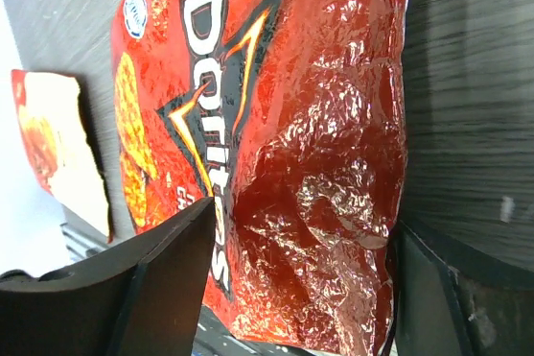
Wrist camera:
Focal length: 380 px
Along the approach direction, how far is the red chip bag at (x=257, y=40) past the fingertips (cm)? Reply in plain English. The gripper's remaining advance to be level with the red chip bag at (x=257, y=40) is 2.6 cm.
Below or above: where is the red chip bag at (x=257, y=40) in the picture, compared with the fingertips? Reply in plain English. In the picture, the red chip bag at (x=257, y=40) is above the fingertips.
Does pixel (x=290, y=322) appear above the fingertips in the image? No.
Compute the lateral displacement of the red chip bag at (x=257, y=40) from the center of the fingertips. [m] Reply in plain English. Compared with the fingertips, the red chip bag at (x=257, y=40) sits off to the side by 0.012 m to the left.
